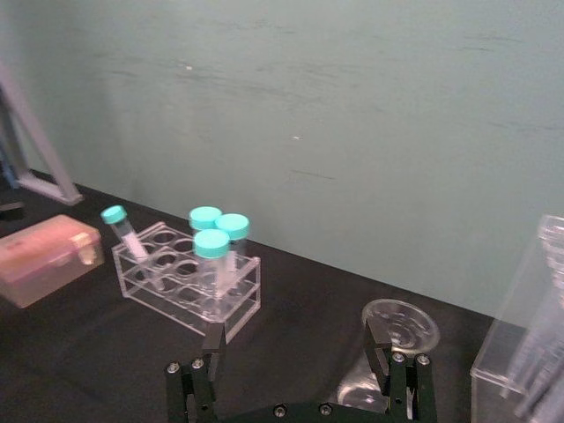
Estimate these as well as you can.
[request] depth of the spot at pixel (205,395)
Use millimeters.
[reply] Depth: 119 mm.
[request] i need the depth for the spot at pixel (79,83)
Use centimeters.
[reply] 110 cm or so.
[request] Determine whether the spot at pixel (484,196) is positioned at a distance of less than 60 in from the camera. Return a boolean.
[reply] true
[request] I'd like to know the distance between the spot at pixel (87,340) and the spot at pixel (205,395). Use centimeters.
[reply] About 32 cm.
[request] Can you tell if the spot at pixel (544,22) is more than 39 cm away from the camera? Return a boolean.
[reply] true
